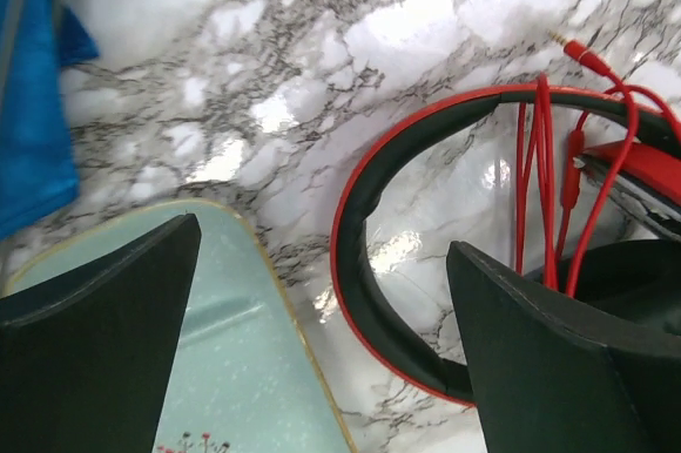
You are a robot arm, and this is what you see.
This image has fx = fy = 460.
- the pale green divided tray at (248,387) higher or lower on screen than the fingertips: Lower
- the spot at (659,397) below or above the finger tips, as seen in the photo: Below
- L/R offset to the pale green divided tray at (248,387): Left: 4 cm
